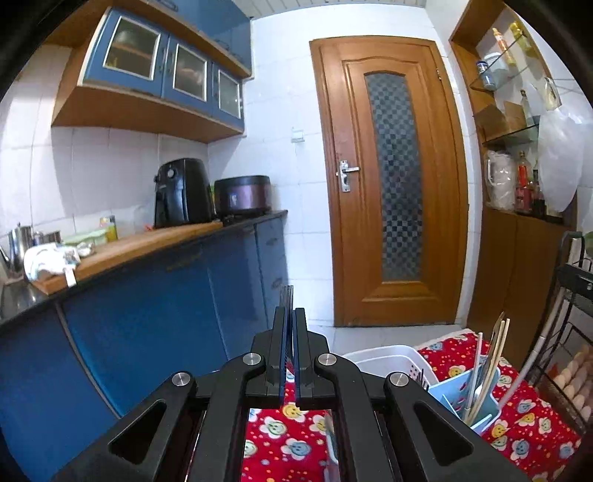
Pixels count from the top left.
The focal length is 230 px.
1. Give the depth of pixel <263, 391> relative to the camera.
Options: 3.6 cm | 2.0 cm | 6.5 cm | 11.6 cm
6.5 cm
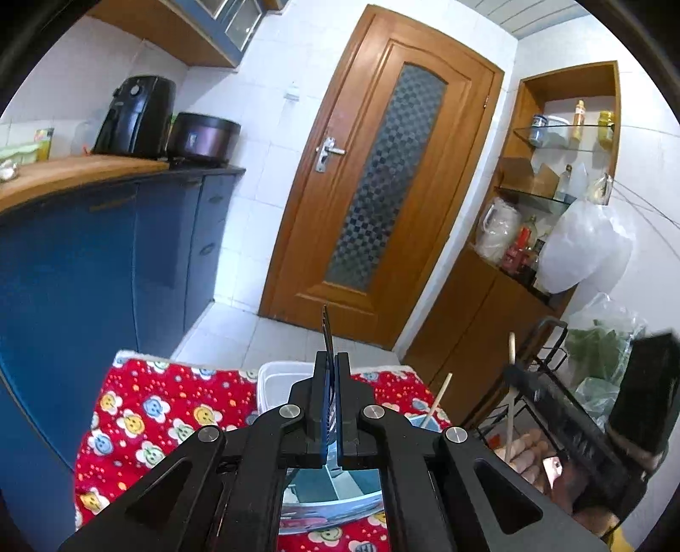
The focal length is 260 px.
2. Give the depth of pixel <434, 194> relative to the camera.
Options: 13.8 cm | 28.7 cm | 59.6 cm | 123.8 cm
123.8 cm
